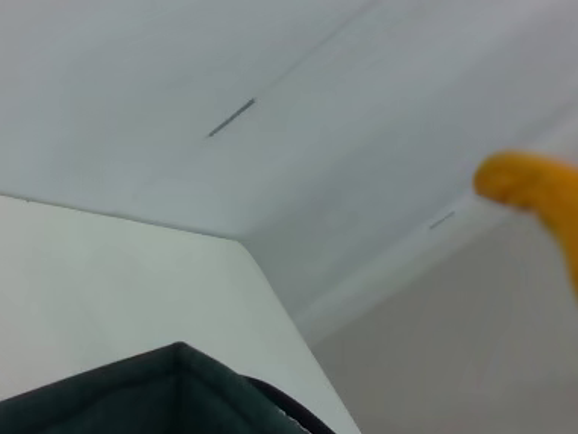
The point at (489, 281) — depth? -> 146.4 centimeters.
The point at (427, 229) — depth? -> 127.8 centimeters.
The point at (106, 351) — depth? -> 59.4 centimeters.
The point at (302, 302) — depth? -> 129.2 centimeters.
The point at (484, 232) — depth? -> 146.4 centimeters.
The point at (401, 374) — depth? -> 150.5 centimeters.
